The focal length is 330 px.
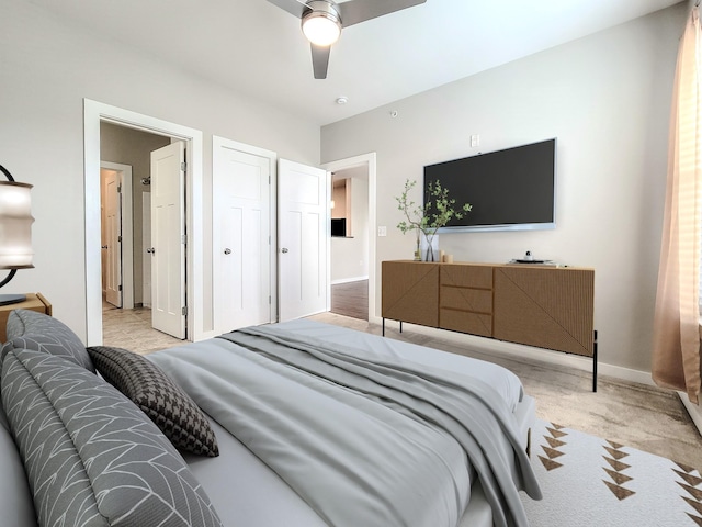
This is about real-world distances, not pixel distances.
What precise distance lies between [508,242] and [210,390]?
283 centimetres

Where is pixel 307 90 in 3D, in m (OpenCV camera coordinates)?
(-0.47, -1.86, 3.53)

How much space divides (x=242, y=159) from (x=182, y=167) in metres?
0.64

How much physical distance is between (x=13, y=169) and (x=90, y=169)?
1.42 ft

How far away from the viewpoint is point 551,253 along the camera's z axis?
2809 mm

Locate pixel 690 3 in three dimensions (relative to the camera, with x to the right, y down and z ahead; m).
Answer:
(2.22, -1.69, 2.14)

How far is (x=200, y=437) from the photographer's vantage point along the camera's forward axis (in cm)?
76

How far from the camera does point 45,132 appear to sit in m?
2.39

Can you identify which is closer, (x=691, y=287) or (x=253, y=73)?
(x=691, y=287)

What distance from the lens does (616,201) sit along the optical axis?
2.51 meters

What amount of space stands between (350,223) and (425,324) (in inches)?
210

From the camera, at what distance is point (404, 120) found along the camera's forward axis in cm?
373

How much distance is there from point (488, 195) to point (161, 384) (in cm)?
302

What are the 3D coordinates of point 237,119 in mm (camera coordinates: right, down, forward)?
(-1242, -1578, 3594)

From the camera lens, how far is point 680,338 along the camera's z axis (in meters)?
1.99

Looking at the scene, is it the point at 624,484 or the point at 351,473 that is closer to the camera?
the point at 351,473

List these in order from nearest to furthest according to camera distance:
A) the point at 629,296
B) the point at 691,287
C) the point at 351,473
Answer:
the point at 351,473
the point at 691,287
the point at 629,296

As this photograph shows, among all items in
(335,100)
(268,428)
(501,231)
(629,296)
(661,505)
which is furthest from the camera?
(335,100)

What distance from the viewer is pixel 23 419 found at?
55 centimetres

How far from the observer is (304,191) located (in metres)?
4.28

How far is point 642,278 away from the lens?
243 centimetres

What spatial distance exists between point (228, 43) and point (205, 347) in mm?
2547

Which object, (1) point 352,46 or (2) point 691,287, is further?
(1) point 352,46
